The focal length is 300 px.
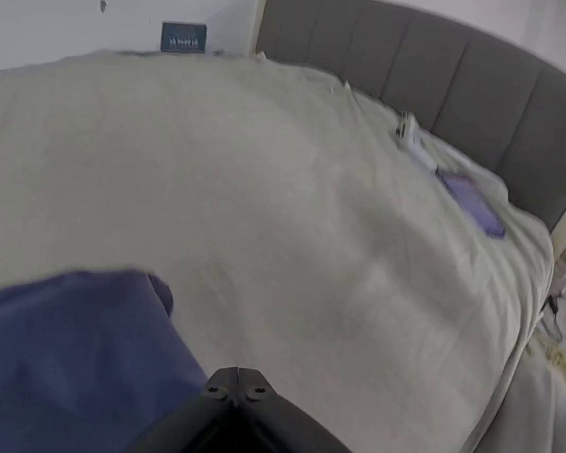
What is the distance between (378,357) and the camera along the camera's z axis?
197mm

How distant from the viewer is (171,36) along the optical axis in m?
0.92

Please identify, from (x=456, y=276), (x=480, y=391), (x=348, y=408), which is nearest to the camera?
(x=348, y=408)

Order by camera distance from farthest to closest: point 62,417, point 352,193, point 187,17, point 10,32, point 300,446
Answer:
point 187,17, point 10,32, point 352,193, point 62,417, point 300,446

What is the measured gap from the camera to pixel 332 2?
2.369 feet

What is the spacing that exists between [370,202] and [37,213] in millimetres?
346

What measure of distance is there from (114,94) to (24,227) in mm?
333

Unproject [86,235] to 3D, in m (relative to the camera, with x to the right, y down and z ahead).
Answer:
(-0.148, 0.006, 0.195)

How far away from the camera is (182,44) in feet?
3.15

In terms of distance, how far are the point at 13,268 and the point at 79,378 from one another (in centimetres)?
10.7

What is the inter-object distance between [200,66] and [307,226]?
59.7cm

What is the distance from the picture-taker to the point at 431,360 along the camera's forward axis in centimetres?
20.7

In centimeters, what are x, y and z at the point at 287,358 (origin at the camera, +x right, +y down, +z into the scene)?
(0.5, 8.2, 17.7)

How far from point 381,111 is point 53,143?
63.1 cm

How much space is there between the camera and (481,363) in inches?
8.62

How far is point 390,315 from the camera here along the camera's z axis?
0.754ft

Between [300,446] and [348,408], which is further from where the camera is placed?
[348,408]

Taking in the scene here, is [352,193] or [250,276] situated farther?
[352,193]

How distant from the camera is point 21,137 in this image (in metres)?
0.26

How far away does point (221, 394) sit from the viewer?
0.277 feet

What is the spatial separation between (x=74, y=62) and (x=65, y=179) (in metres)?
0.64

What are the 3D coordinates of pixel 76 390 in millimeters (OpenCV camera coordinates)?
(-97, 79, 107)

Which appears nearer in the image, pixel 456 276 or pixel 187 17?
pixel 456 276
